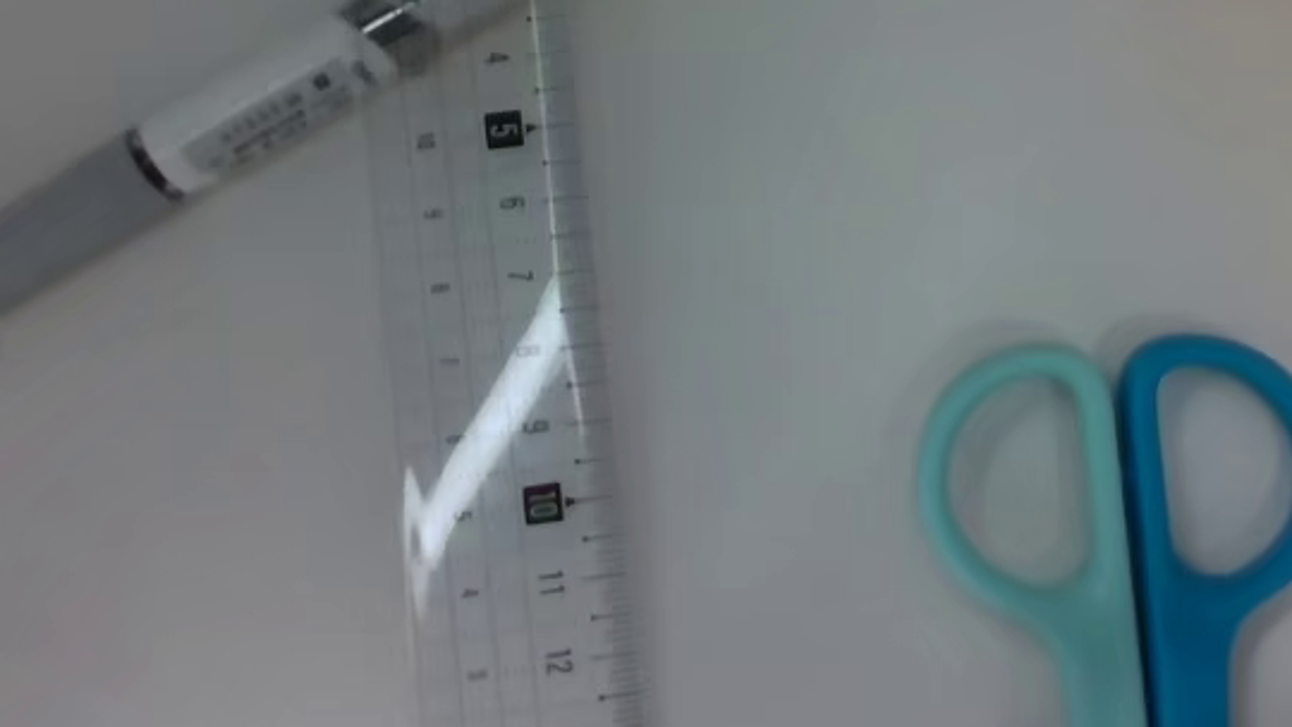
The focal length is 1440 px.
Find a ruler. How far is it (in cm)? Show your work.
Position in the image: (522, 632)
Edges: (382, 256), (587, 235)
Span in the image = sqrt((587 - 382)^2 + (256 - 235)^2) = 206 px
True span: about 2.8 cm
Depth = focal length * true span / span in the image = 1440 * 2.8 / 206 = 19.6 cm
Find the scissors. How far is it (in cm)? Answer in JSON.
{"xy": [1144, 663], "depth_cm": 18.2}
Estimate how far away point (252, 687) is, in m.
0.19
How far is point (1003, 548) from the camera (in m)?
0.19
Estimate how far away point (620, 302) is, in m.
0.20
